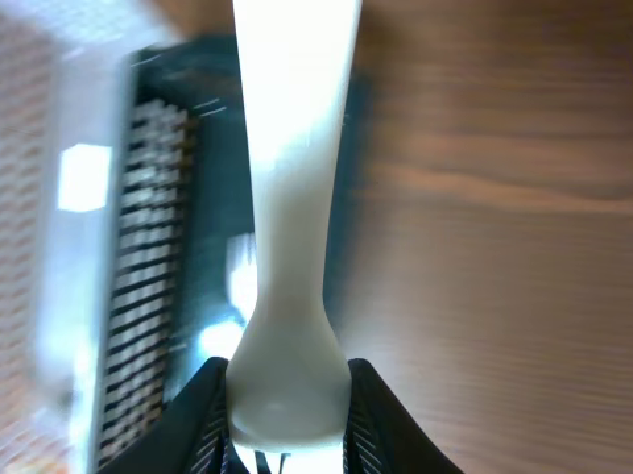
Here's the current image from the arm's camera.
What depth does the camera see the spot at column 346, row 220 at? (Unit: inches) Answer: 11.5in
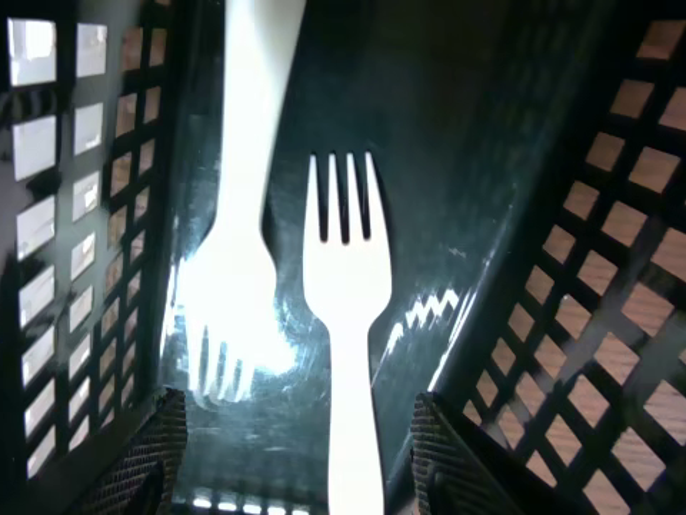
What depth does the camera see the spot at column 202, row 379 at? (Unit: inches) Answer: 6.2in
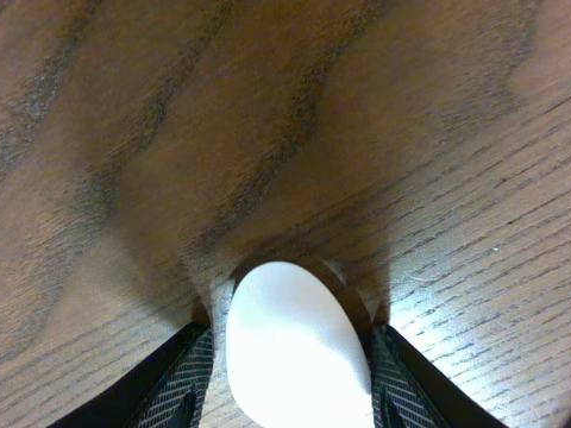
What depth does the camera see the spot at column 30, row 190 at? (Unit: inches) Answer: 3.2in
